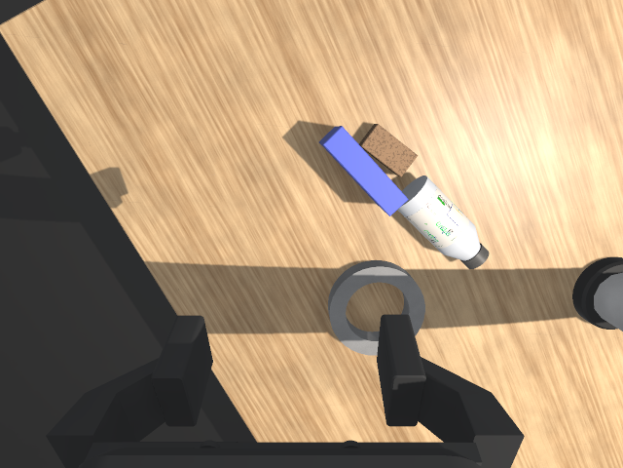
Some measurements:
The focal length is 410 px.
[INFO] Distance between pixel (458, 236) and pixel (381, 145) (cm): 12.9
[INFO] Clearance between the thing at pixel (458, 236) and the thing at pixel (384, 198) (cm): 0.9
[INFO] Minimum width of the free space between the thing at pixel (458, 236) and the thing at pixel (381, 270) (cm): 4.4
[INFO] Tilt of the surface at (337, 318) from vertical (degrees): 90
